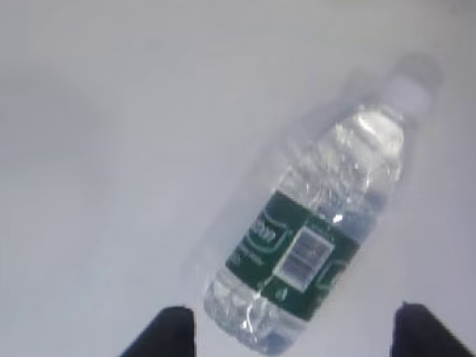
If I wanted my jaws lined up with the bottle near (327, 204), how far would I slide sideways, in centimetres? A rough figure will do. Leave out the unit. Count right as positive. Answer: +2
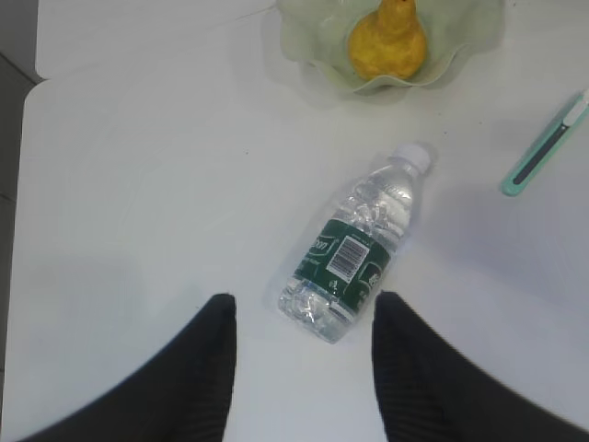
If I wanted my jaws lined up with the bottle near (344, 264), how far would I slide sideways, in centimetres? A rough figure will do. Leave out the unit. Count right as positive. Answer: +3
